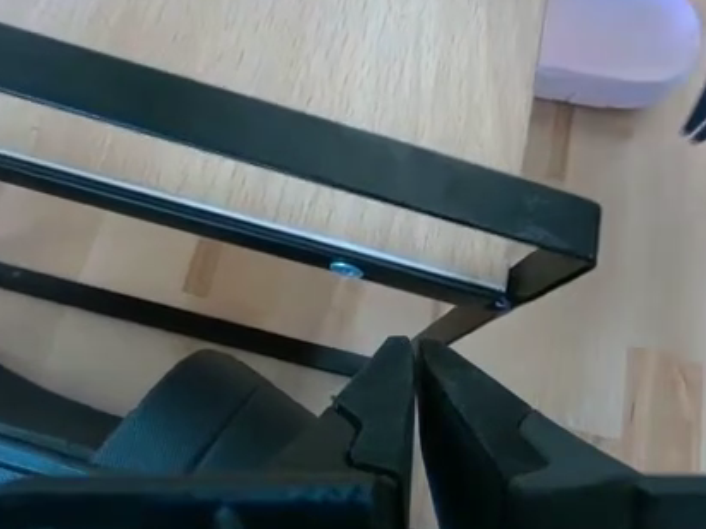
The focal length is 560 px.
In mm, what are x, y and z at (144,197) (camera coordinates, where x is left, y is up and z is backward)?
(36, 12, -97)

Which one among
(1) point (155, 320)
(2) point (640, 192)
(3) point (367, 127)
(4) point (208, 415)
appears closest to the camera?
(3) point (367, 127)

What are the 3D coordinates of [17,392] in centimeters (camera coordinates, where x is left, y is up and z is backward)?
(11.7, -4.5, -19.4)

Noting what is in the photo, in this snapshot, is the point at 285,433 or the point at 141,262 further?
the point at 141,262

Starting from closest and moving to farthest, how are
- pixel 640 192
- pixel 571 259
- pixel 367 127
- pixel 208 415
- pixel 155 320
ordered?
pixel 571 259, pixel 367 127, pixel 208 415, pixel 155 320, pixel 640 192

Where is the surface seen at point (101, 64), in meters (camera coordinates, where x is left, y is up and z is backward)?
(0.038, 0.030, -0.084)

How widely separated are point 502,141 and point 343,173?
56mm

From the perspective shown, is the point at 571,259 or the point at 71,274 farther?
the point at 71,274

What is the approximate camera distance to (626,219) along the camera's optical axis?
29.2cm

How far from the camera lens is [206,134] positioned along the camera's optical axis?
0.272 feet

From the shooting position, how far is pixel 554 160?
29.5 centimetres

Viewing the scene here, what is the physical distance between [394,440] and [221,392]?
10.5cm

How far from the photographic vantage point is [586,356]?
10.49 inches

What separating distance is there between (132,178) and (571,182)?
0.825ft

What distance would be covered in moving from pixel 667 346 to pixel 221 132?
0.882 feet

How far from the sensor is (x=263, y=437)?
156 mm

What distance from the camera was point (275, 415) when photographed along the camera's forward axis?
164mm

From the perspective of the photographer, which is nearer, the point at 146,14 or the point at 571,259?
the point at 571,259

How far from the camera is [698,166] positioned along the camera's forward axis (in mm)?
309

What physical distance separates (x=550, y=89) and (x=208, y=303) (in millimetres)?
210

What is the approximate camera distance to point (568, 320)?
0.270m

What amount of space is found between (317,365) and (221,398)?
0.090 m

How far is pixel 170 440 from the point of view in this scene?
0.486 feet
